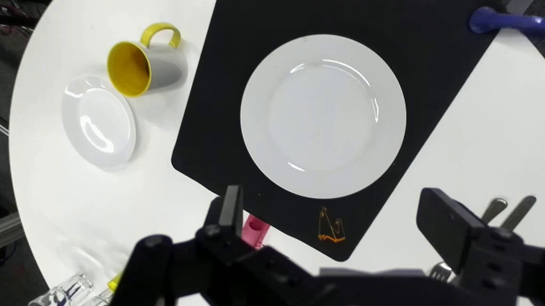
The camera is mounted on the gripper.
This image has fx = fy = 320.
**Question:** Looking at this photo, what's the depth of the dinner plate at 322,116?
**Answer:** Approximately 483 mm.

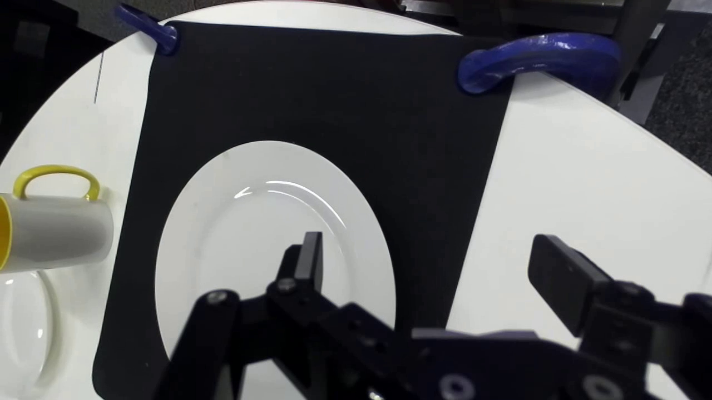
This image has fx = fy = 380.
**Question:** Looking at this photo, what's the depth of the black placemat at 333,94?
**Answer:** Approximately 311 mm.

